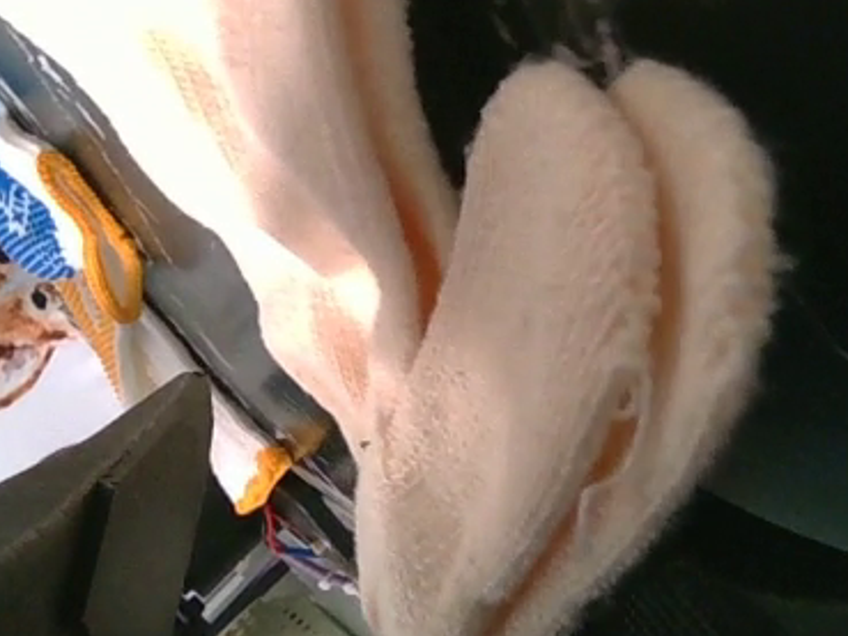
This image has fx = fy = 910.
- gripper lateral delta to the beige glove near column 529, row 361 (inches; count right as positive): +0.7
